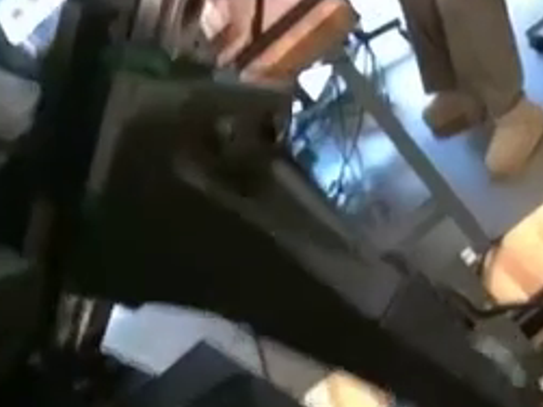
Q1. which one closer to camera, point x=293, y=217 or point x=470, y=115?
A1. Point x=293, y=217.

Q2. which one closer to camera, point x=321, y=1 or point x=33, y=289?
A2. Point x=33, y=289.

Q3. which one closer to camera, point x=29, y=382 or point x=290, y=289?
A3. Point x=290, y=289.

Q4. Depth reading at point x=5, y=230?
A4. About 0.106 metres.

